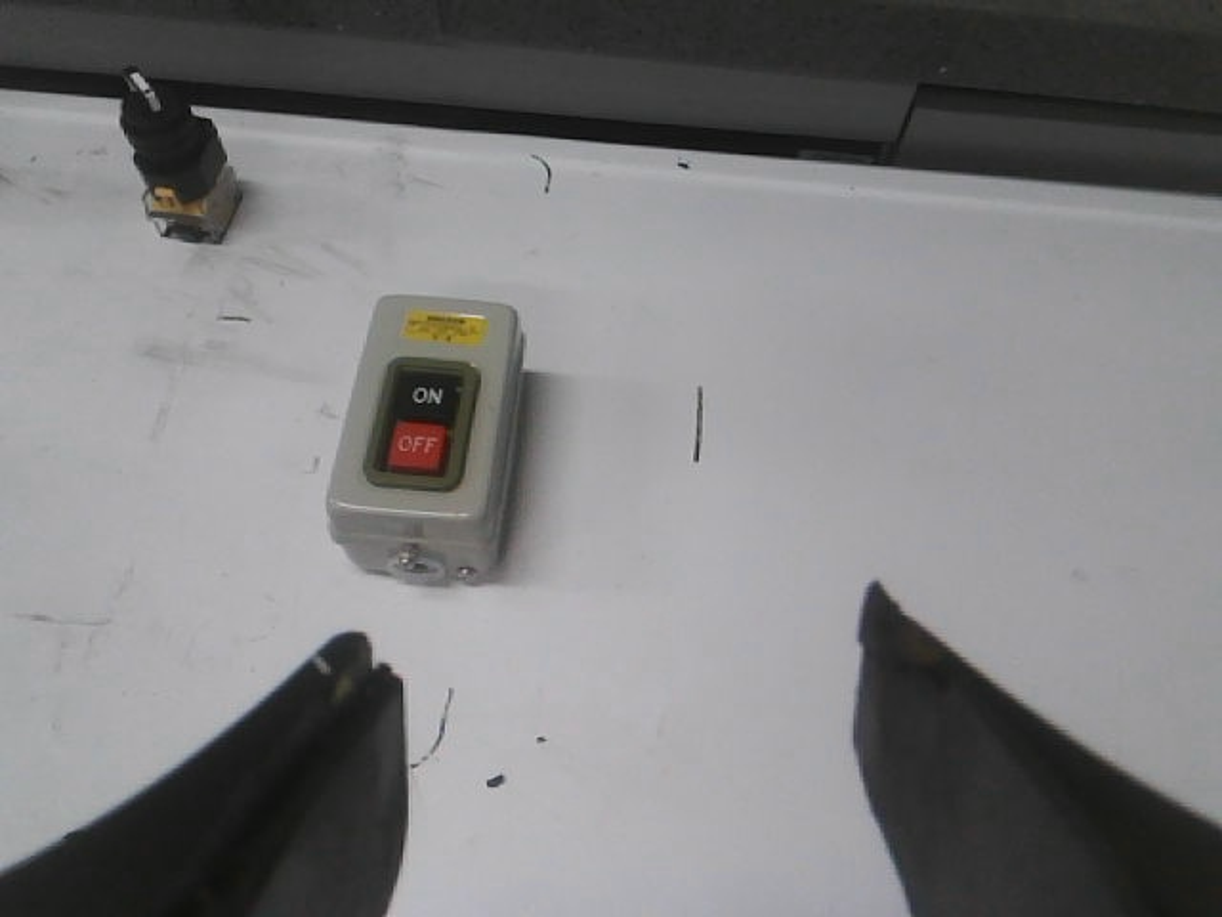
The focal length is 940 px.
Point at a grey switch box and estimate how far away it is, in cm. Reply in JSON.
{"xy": [430, 430], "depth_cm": 32.4}
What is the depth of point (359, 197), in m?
0.453
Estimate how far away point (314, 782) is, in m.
0.089
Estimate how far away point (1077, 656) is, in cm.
34.6
